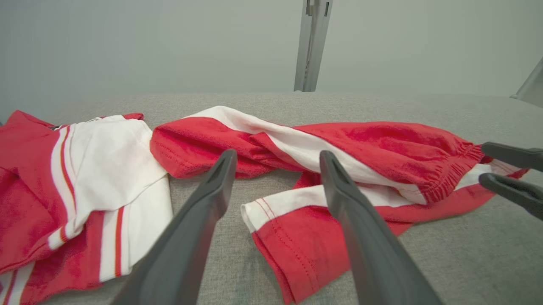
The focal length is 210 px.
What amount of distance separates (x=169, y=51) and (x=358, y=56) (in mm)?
563

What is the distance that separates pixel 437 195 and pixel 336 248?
3.83 inches

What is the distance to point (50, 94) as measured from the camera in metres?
0.578

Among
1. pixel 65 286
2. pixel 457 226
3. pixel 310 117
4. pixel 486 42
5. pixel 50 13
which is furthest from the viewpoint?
pixel 486 42

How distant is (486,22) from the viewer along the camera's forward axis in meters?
0.618

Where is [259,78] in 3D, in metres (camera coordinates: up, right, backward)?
(0.217, -0.039, -0.647)

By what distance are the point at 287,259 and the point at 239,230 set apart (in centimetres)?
5.7

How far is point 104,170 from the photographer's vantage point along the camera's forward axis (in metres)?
0.176

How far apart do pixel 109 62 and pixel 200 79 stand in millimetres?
246

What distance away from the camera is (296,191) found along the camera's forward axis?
155mm

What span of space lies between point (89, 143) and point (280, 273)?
20.5 centimetres

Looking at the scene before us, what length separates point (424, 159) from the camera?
0.192m

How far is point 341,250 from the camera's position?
0.141 m

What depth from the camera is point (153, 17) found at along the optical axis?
0.507 metres

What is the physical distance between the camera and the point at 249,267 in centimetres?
14.9

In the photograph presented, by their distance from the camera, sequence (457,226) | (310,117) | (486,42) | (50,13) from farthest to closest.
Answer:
(486,42), (50,13), (310,117), (457,226)

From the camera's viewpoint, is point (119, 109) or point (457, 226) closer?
point (457, 226)

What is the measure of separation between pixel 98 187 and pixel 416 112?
431 mm

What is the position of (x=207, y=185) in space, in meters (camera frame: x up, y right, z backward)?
(-0.015, -0.026, -0.082)

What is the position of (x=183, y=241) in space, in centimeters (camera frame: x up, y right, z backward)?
(-2.8, -2.6, -6.1)

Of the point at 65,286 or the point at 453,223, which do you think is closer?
the point at 65,286

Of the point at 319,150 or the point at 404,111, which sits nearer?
the point at 319,150

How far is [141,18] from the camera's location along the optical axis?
0.504 metres
